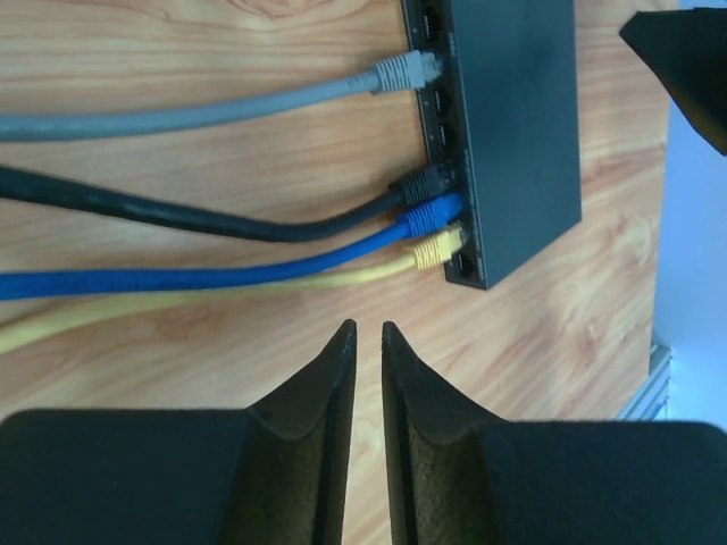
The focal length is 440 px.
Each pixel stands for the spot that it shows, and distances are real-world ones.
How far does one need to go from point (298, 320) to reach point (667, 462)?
150 millimetres

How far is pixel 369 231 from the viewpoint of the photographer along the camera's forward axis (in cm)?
18.8

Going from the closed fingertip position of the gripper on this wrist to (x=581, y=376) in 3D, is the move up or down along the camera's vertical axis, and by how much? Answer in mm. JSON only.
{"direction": "down", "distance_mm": 64}

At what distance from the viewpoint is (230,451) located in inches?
1.25

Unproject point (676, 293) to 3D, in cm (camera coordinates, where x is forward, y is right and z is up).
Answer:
(51.8, 36.1, -2.1)

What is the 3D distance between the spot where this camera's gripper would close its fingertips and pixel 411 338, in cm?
7.4

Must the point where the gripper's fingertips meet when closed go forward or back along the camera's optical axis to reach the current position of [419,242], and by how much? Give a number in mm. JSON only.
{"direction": "forward", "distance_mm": 42}

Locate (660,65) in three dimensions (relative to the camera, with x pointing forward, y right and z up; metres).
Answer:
(0.216, 0.143, 0.104)

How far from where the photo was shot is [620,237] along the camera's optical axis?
379mm

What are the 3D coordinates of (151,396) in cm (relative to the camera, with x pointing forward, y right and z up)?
(14.0, -7.0, -3.8)

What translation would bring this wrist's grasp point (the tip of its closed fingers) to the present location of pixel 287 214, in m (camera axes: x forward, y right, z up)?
(0.013, -0.029, 0.043)

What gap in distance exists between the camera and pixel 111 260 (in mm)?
126

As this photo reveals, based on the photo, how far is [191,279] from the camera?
0.393 ft

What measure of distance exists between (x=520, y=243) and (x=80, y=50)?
192 mm

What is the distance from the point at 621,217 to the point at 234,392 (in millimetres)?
351

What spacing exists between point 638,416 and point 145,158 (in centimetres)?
56.1

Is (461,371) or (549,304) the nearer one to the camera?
(461,371)

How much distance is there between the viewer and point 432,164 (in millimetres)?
190

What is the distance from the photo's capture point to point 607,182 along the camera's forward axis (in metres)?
0.343

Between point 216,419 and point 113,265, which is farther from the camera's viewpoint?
point 113,265

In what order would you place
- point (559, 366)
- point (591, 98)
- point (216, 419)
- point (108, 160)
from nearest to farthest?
point (216, 419), point (108, 160), point (591, 98), point (559, 366)

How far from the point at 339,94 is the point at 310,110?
12 mm

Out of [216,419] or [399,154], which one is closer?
[216,419]

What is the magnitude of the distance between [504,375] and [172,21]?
25.5 cm

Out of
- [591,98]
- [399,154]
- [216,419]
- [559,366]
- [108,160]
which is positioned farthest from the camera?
[559,366]

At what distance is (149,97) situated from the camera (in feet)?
0.412

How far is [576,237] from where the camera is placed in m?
0.322
